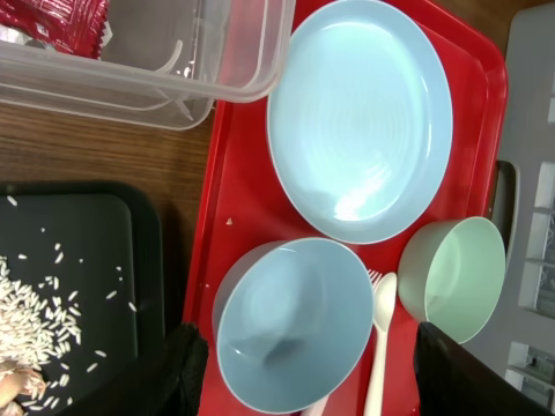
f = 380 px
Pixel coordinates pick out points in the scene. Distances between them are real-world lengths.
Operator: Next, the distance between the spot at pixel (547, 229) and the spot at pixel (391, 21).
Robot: ~25.6 centimetres
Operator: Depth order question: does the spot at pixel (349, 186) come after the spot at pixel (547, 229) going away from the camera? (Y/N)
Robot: N
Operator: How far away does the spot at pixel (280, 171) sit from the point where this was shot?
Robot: Close to 25.9 centimetres.
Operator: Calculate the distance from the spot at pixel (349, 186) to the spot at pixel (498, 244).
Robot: Around 16.6 centimetres.
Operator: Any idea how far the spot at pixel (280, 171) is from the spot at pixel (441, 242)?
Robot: I get 15.7 centimetres.
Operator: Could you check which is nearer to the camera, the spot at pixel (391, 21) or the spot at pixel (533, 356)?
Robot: the spot at pixel (391, 21)
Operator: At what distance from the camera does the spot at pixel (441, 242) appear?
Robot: Around 31.1 centimetres.
